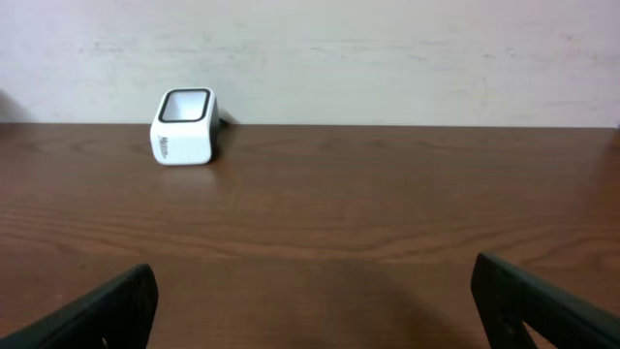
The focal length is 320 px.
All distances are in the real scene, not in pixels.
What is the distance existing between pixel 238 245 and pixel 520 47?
1.807 ft

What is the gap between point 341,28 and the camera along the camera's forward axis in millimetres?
517

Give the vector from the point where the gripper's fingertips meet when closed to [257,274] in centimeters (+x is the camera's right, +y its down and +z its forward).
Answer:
(-4.8, 6.3, 20.7)

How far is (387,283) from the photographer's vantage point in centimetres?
29.1

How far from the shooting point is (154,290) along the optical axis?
0.308 feet

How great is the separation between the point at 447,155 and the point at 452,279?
0.26 meters

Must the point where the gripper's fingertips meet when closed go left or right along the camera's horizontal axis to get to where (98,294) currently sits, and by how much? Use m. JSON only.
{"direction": "left", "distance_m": 0.050}

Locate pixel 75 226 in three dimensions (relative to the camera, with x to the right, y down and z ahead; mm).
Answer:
(-273, 63, 366)

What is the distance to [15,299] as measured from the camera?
283 mm

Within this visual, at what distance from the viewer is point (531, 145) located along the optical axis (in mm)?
525

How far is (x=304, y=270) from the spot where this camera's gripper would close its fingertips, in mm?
220

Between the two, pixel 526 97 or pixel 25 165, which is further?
pixel 526 97

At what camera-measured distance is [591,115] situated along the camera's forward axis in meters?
0.58

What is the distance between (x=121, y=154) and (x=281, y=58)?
31.2cm

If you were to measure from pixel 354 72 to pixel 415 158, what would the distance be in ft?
0.61

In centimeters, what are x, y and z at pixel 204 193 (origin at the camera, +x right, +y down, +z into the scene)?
(-13.6, 2.7, 41.9)

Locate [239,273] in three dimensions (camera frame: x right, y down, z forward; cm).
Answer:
(-6.5, 9.7, 30.4)

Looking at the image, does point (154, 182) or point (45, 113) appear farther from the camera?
point (45, 113)

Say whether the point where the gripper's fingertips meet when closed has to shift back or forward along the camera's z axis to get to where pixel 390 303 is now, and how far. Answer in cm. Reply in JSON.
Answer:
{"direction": "forward", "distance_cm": 17.8}

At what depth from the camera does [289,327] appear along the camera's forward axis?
25.6 cm

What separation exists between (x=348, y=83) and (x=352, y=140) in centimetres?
10.4

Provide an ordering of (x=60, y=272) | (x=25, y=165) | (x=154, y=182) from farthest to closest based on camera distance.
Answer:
(x=25, y=165) > (x=154, y=182) > (x=60, y=272)

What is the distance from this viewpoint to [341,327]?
0.26 meters

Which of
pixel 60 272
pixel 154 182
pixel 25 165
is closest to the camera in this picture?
pixel 60 272

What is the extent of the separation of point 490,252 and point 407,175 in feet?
0.51

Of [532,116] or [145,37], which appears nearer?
[145,37]

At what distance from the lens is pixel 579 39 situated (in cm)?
51.3
